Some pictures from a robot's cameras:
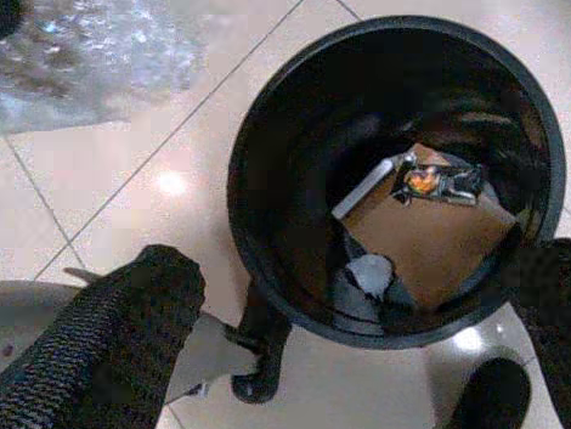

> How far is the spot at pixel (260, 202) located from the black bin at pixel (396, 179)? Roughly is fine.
About 18 cm.
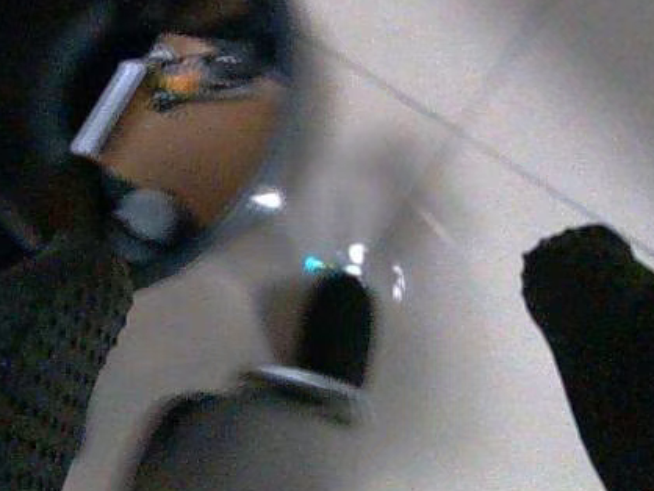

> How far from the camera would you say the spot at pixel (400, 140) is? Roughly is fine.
About 58 cm.
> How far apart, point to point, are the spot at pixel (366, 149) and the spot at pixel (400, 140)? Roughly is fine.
About 3 cm.
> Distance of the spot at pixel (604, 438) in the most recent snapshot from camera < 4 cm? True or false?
False.
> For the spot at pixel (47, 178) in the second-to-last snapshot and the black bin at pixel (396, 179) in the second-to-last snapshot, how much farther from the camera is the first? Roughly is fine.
About 28 cm.
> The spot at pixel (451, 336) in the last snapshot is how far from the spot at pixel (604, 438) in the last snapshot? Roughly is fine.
About 51 cm.
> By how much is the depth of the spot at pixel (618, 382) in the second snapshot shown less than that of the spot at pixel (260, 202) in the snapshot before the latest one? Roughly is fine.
36 cm.
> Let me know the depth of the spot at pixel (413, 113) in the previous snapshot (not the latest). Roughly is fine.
About 50 cm.
